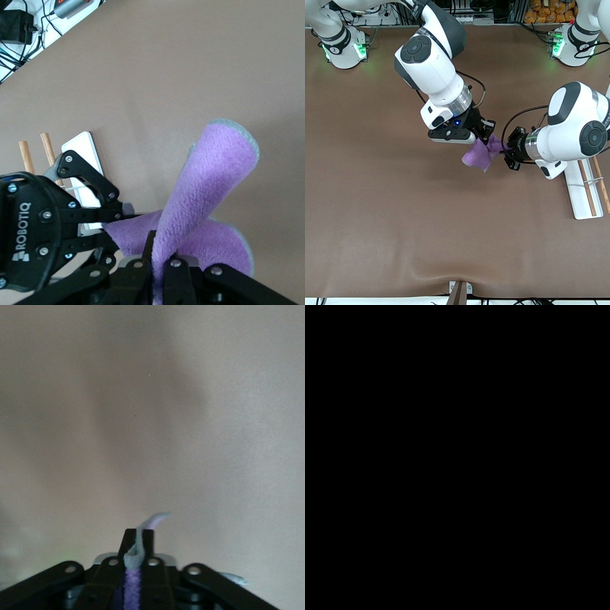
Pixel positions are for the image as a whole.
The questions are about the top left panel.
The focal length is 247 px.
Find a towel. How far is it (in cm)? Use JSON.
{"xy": [210, 184], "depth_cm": 14.4}
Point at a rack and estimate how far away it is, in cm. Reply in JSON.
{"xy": [87, 152], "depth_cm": 58.8}
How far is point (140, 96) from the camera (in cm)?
51.9
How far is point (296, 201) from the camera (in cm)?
38.6
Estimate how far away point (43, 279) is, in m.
0.17
